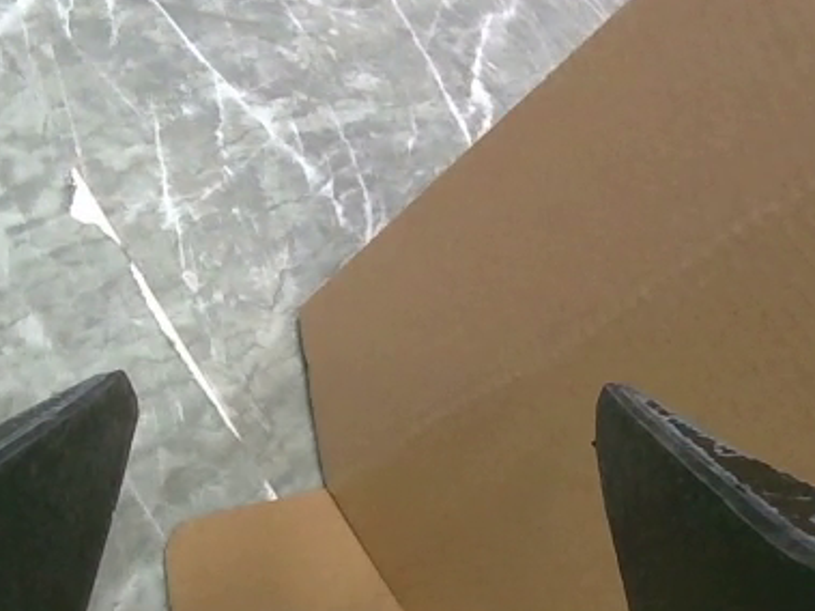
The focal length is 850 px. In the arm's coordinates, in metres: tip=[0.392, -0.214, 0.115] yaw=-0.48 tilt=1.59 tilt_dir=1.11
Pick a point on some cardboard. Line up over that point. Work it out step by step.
Cardboard: at (751, 218)
Spot straight below the gripper: (164, 584)
Gap right in the image ≈ 0.050 m
Gap up in the image ≈ 0.027 m
Image right, in the arm's axes = (cos(yaw), sin(yaw)) = (cos(-0.48), sin(-0.48)) = (0.887, -0.462)
Image up, in the arm's axes = (-sin(yaw), cos(yaw)) = (0.462, 0.887)
Move = gap right × image right + gap up × image up = 0.050 × (0.887, -0.462) + 0.027 × (0.462, 0.887) = (0.057, 0.001) m
Target = tip + move = (0.392, -0.214) + (0.057, 0.001) = (0.449, -0.213) m
Length of the move = √(0.057² + 0.001²) = 0.057 m
Lined up to begin with (within 0.02 m)? 0.057 ≥ 0.02, so no
